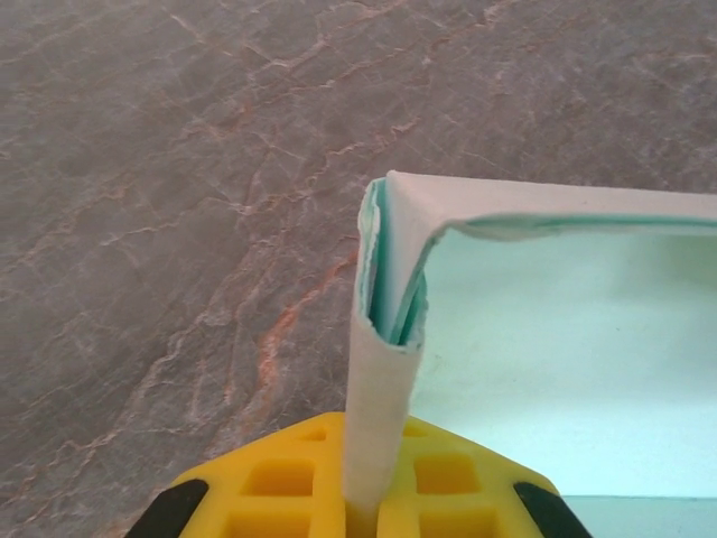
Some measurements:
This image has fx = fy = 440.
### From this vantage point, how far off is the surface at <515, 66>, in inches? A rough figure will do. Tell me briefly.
The surface at <515, 66> sits 9 in from the camera.

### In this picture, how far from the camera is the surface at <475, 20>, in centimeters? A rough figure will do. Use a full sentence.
The range from the camera to the surface at <475, 20> is 24 cm.

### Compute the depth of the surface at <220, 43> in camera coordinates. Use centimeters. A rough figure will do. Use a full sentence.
Along the camera's viewing axis, the surface at <220, 43> is 22 cm out.

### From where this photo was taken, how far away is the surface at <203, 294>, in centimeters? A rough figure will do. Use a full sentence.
From where the picture was taken, the surface at <203, 294> is about 18 cm away.

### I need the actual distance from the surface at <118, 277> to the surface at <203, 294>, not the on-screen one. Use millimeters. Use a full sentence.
In the real scene, the surface at <118, 277> and the surface at <203, 294> are separated by 34 mm, point to point.

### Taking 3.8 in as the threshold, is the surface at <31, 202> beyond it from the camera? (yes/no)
yes

